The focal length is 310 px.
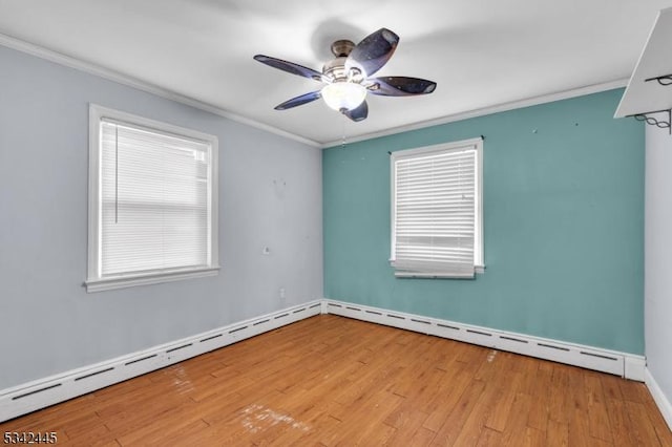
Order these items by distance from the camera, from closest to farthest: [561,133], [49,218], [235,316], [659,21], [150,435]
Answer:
[659,21]
[150,435]
[49,218]
[561,133]
[235,316]

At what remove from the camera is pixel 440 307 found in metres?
3.68

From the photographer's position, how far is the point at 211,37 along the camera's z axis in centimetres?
208

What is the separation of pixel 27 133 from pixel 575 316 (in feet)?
15.5

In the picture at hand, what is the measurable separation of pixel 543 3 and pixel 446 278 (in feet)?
8.77

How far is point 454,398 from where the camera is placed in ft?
7.73

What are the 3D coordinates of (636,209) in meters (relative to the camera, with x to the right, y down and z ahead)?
(2.57, -0.12, 2.63)

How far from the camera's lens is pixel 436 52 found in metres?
2.28

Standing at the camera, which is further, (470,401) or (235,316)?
(235,316)

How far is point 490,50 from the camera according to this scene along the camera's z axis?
2246 millimetres

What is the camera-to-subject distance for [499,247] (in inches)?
130

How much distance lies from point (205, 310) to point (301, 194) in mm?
2006

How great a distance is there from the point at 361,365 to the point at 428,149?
2.56m

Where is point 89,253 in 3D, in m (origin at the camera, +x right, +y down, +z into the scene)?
(-1.96, 0.24, 2.45)

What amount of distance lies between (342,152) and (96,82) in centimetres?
293

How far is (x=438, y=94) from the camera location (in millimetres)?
3004

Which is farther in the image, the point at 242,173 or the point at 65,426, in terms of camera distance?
the point at 242,173

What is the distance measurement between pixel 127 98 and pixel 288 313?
296 cm

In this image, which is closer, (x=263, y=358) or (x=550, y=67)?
(x=550, y=67)

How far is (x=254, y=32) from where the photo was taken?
6.64 feet

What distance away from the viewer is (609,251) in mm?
2736

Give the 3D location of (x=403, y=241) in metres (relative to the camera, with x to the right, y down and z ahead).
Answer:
(0.88, 0.24, 3.98)

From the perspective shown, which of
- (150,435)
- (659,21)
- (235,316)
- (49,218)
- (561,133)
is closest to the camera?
(659,21)
